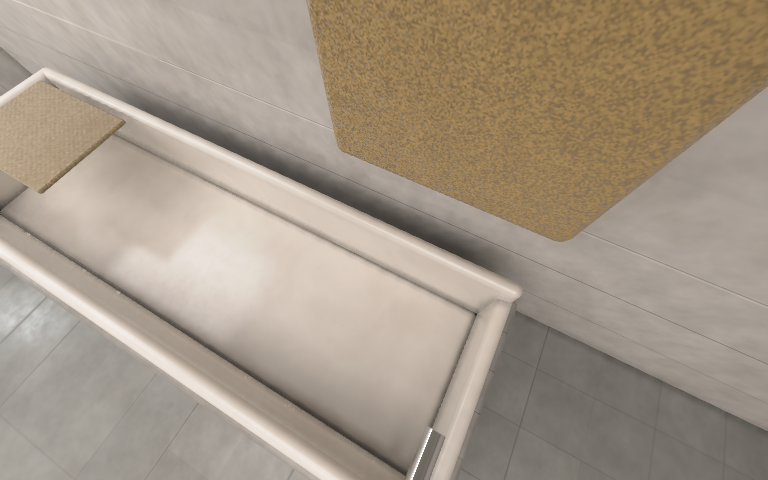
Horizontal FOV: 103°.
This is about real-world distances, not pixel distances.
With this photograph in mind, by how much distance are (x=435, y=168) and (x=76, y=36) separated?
2.058 meters

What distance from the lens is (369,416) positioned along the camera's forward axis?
1.235m

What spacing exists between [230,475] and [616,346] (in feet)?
6.531

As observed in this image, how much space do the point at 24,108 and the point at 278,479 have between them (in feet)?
6.960

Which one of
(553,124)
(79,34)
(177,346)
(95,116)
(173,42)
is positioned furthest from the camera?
(79,34)

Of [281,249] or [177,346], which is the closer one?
[177,346]

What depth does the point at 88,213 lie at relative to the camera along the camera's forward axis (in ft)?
5.422

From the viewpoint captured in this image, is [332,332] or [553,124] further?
[332,332]

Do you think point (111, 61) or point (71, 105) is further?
point (111, 61)

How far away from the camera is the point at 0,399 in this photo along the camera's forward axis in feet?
5.236

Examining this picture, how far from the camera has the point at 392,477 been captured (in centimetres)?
105.3

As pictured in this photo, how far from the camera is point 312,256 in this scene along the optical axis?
5.031ft

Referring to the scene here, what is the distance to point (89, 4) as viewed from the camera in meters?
1.270

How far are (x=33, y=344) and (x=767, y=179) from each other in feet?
9.966

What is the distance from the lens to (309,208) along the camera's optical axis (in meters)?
1.340

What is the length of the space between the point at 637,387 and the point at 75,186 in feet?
10.703

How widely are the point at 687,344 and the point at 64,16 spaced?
313.5 centimetres

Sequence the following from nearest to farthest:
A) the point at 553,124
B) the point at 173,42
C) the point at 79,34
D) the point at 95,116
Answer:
the point at 553,124 → the point at 173,42 → the point at 95,116 → the point at 79,34

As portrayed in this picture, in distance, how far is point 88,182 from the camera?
1740mm

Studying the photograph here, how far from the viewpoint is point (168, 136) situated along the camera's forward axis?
4.772 ft

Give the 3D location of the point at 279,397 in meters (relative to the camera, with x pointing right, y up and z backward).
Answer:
(-0.427, -0.644, -1.245)

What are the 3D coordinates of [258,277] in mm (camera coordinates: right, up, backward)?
(-614, -183, -1489)

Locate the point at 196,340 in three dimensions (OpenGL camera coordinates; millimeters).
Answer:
(-848, -455, -1377)
